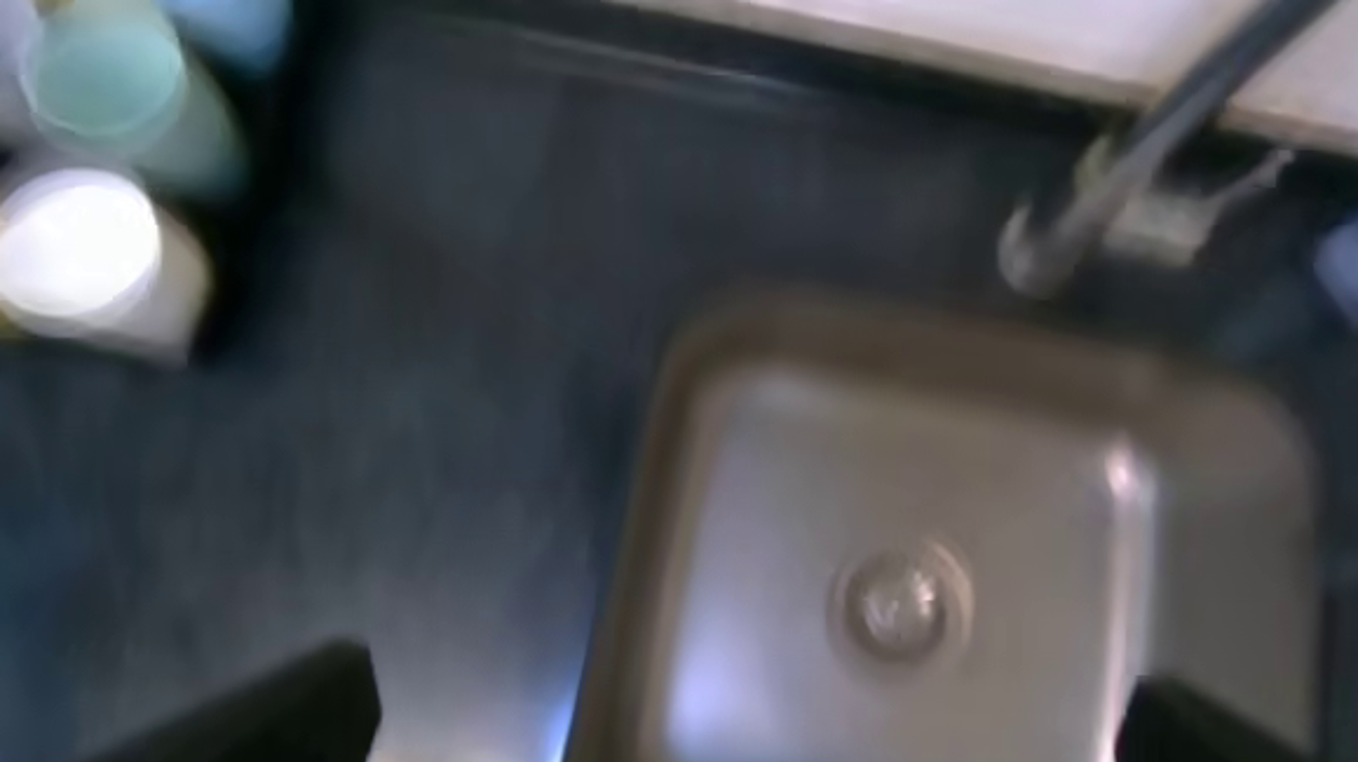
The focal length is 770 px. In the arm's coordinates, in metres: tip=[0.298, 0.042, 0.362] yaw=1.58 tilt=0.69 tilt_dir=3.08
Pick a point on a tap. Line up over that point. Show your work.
Tap: at (1173, 118)
Where the gripper would land: (714, 606)
Gap right in the image ≈ 0.189 m
Gap up in the image ≈ 0.214 m
Image right, in the arm's axes = (cos(yaw), sin(yaw)) = (cos(1.58), sin(1.58)) = (-0.009, 1.000)
Image up, in the arm's axes = (-sin(yaw), cos(yaw)) = (-1.000, -0.009)
Move = gap right × image right + gap up × image up = 0.189 × (-0.009, 1.000) + 0.214 × (-1.000, -0.009) = (-0.216, 0.187) m
Goal = tip + move = (0.298, 0.042) + (-0.216, 0.187) = (0.082, 0.229) m
Distance to move = √((-0.216)² + 0.187²) = 0.286 m
Lined up already (within 0.02 m)? 0.286 ≥ 0.02, so no
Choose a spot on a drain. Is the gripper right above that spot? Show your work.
Drain: at (899, 601)
Where the gripper would land: (714, 606)
Gap right in the image ≈ 0.107 m
Gap up in the image ≈ 0.005 m
Image right, in the arm's axes = (cos(yaw), sin(yaw)) = (cos(1.58), sin(1.58)) = (-0.009, 1.000)
Image up, in the arm's axes = (-sin(yaw), cos(yaw)) = (-1.000, -0.009)
Move = gap right × image right + gap up × image up = 0.107 × (-0.009, 1.000) + 0.005 × (-1.000, -0.009) = (-0.006, 0.107) m
Goal = tip + move = (0.298, 0.042) + (-0.006, 0.107) = (0.292, 0.149) m
Distance to move = √((-0.006)² + 0.107²) = 0.107 m
Lined up (within 0.02 m)? 0.107 ≥ 0.02, so no
